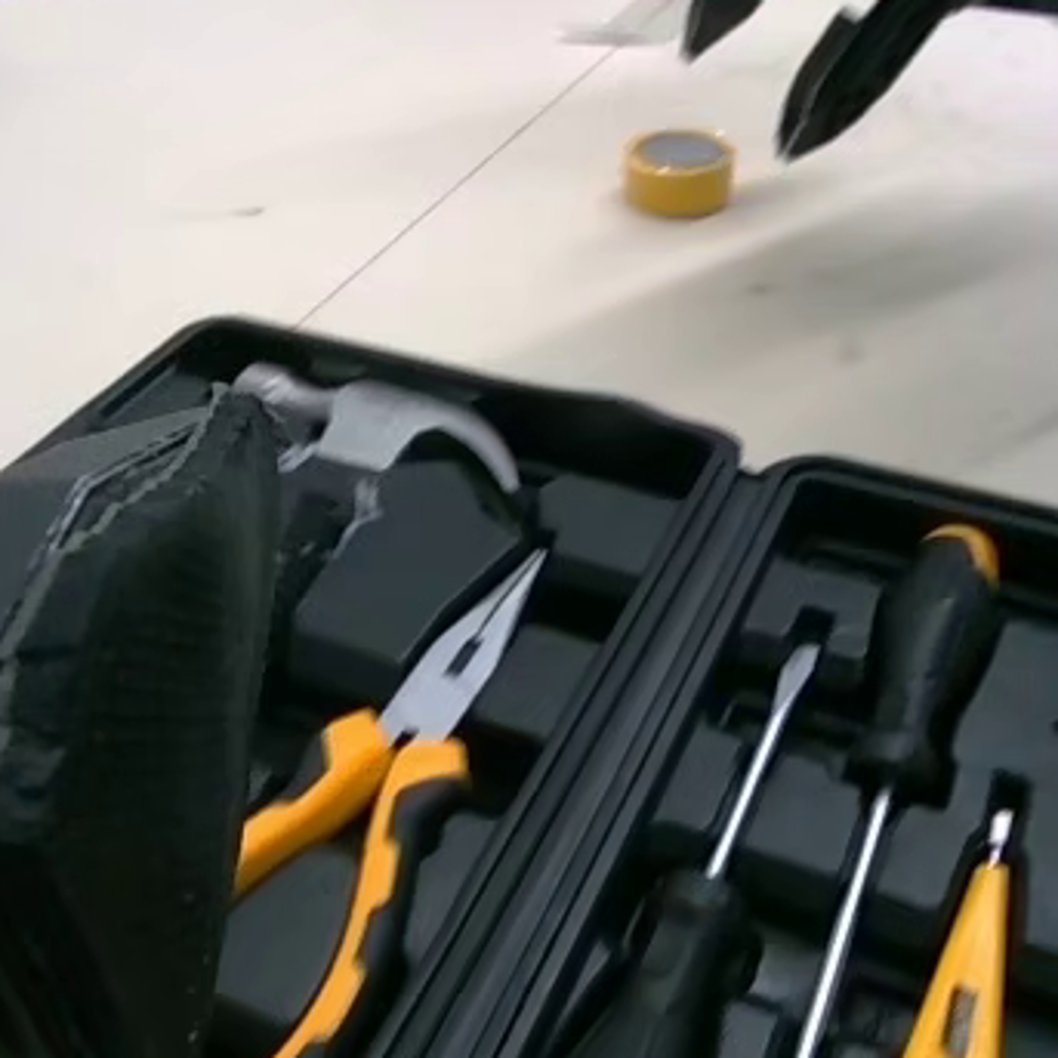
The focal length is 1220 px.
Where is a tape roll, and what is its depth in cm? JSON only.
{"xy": [673, 171], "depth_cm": 50.4}
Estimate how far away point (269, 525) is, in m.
0.093
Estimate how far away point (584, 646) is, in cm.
28.0
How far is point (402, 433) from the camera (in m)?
0.345
